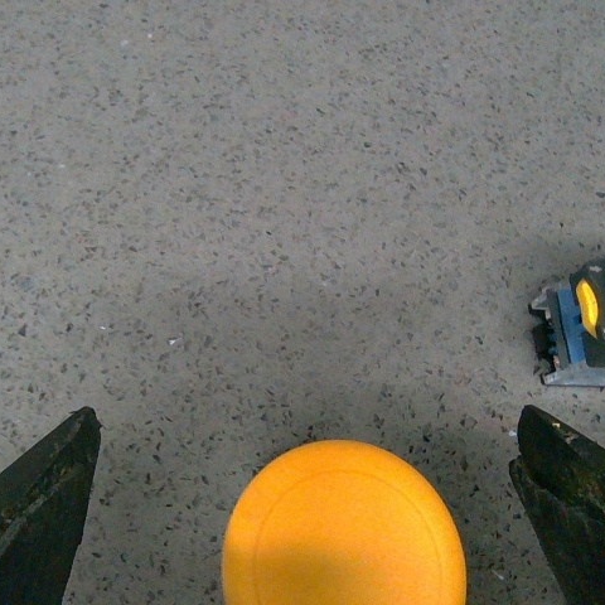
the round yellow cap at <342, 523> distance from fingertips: 3 cm.
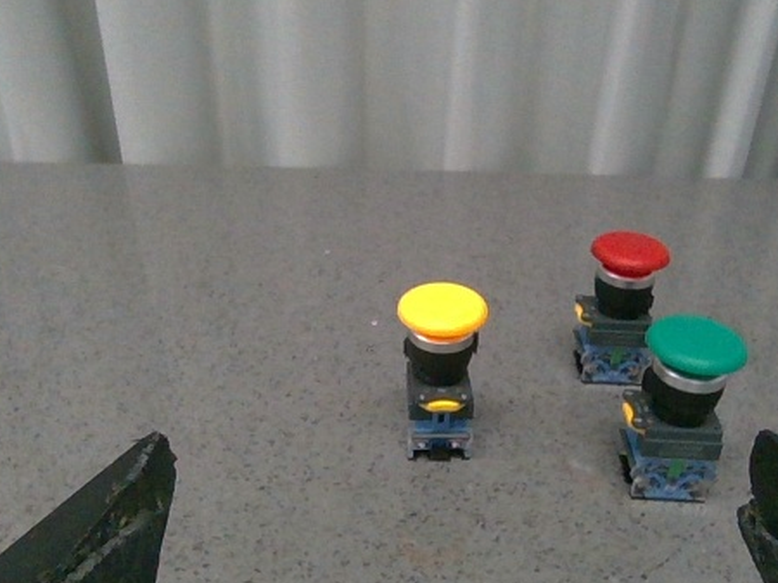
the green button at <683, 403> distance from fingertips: 20 cm.
